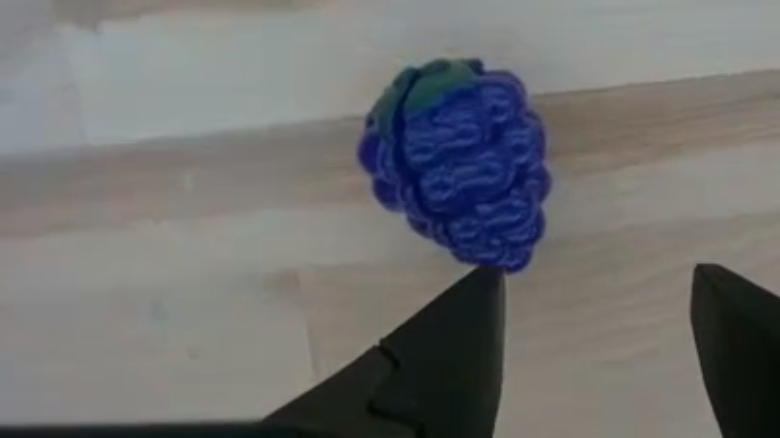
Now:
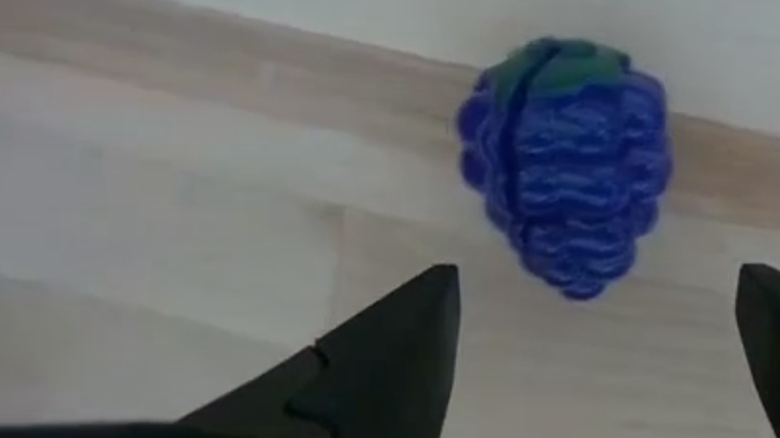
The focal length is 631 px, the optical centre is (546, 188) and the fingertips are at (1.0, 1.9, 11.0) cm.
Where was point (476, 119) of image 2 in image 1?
[373, 151]
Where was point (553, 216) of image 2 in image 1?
[462, 207]
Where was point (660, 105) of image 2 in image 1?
[516, 90]
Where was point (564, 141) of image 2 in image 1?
[445, 142]
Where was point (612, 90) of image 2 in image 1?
[470, 91]
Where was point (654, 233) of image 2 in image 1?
[554, 195]
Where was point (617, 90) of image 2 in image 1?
[475, 89]
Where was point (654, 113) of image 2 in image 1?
[512, 97]
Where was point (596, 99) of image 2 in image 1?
[460, 102]
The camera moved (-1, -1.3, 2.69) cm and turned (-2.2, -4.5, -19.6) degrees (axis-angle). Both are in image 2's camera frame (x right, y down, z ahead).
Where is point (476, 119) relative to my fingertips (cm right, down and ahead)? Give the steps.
Same point in image 1: (373, 151)
Lens distortion: small
Without the rotation = (373, 151) rotated by (2.2, 4.5, 19.6) degrees = (450, 81)
Shift in y = 81 - 119 = -38 px
Pixels from centre = 81 - 188 = -107 px
Depth = (focal length * move down - pixels from centre * move ahead) / shift = (631 * (-1.3) - (-107) * 2.69) / (-38) = (-820.3 - (-287.83)) / (-38) = -532.47 / (-38) = 14.0 cm
Right of the camera = (x - centre x) * depth / focal length = (476 - 546) * 14.0 / 631 = -1.6 cm
Down from the camera = (y - centre y) * depth / focal length = (119 - 188) * 14.0 / 631 = -1.5 cm
From the fingertips = (right, down, depth) - fingertips = (-1.6, -1.5, 14.0) - (1.0, 1.9, 11.0) = (-2.6, -3.4, 3.0) cm
Between the fingers? no
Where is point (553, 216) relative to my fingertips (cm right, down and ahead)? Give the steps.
Same point in image 1: (462, 207)
Lens distortion: small
Without the rotation = (462, 207) rotated by (2.2, 4.5, 19.6) degrees = (514, 162)
Shift in y = 162 - 216 = -54 px
Pixels from centre = 162 - 188 = -26 px
Depth = (focal length * move down - pixels from centre * move ahead) / shift = (631 * (-1.3) - (-26) * 2.69) / (-54) = (-820.3 - (-69.94)) / (-54) = -750.36 / (-54) = 13.9 cm
Right of the camera = (x - centre x) * depth / focal length = (553 - 546) * 13.9 / 631 = 0.2 cm
Down from the camera = (y - centre y) * depth / focal length = (216 - 188) * 13.9 / 631 = 0.6 cm
From the fingertips = (right, down, depth) - fingertips = (0.2, 0.6, 13.9) - (1.0, 1.9, 11.0) = (-0.8, -1.3, 2.9) cm
Between the fingers? no
